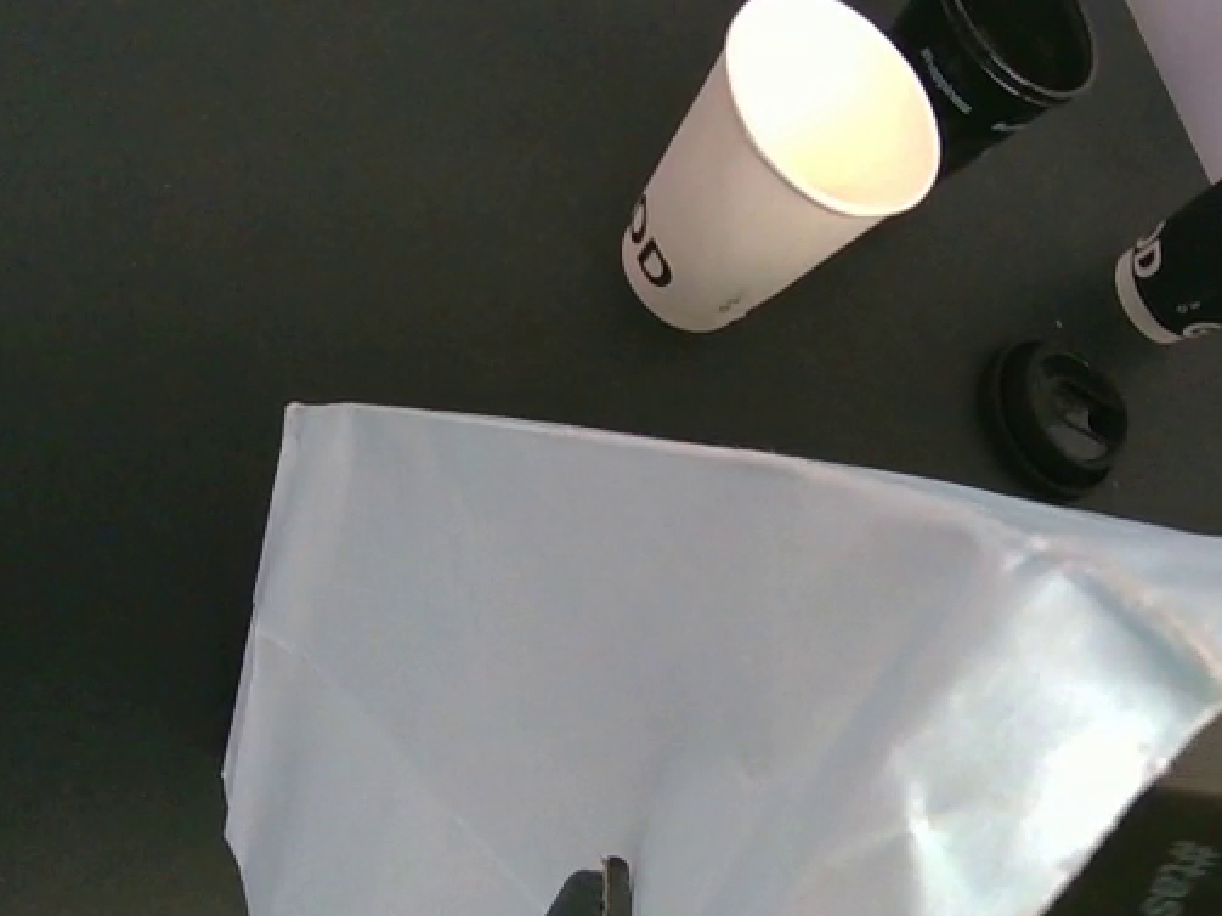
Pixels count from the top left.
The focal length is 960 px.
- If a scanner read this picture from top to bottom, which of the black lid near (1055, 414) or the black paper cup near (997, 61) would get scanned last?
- the black lid
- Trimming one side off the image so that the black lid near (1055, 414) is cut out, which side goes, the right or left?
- right
